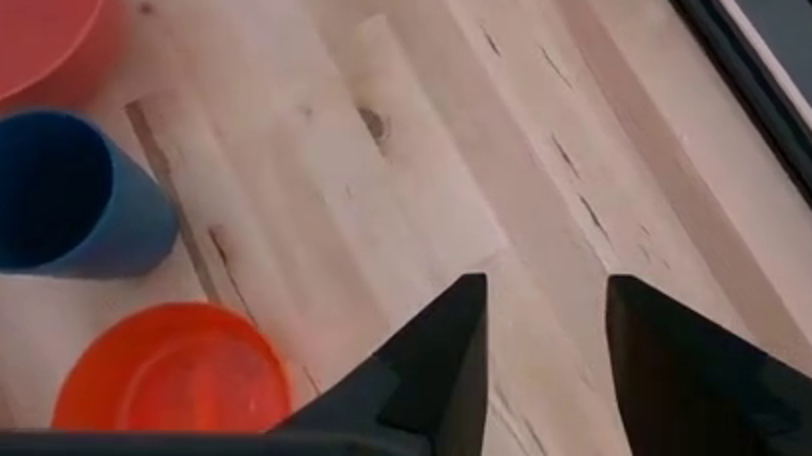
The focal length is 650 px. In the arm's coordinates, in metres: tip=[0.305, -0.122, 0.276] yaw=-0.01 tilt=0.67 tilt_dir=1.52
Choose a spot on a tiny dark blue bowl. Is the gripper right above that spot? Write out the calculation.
Tiny dark blue bowl: pixel (57, 211)
Going straight down, the gripper lands at: (488, 365)
Gap right in the picture: about -0.237 m
Gap up in the picture: about 0.078 m
Picture right, in the arm's axes = (cos(yaw), sin(yaw)) = (cos(-0.01), sin(-0.01)) = (1.000, -0.010)
Picture up, in the arm's axes = (-sin(yaw), cos(yaw)) = (0.010, 1.000)
Move = gap right * picture right + gap up * picture up = -0.237 * (1.000, -0.010) + 0.078 * (0.010, 1.000) = (-0.236, 0.080) m
Goal = tip + move = (0.305, -0.122) + (-0.236, 0.080) = (0.069, -0.042) m
Length of the move = sqrt((-0.236)^2 + 0.080^2) = 0.249 m
Lined up (within 0.02 m)? 0.249 >= 0.02, so no
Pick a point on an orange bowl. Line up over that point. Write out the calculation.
Orange bowl: pixel (177, 373)
Going straight down, the gripper lands at: (488, 365)
Gap right in the picture: about -0.179 m
Gap up in the picture: about -0.006 m
Picture right, in the arm's axes = (cos(yaw), sin(yaw)) = (cos(-0.01), sin(-0.01)) = (1.000, -0.010)
Picture up, in the arm's axes = (-sin(yaw), cos(yaw)) = (0.010, 1.000)
Move = gap right * picture right + gap up * picture up = -0.179 * (1.000, -0.010) + (-0.006) * (0.010, 1.000) = (-0.179, -0.004) m
Goal = tip + move = (0.305, -0.122) + (-0.179, -0.004) = (0.126, -0.126) m
Length of the move = sqrt((-0.179)^2 + (-0.004)^2) = 0.179 m
Lined up already (within 0.02 m)? 0.179 >= 0.02, so no
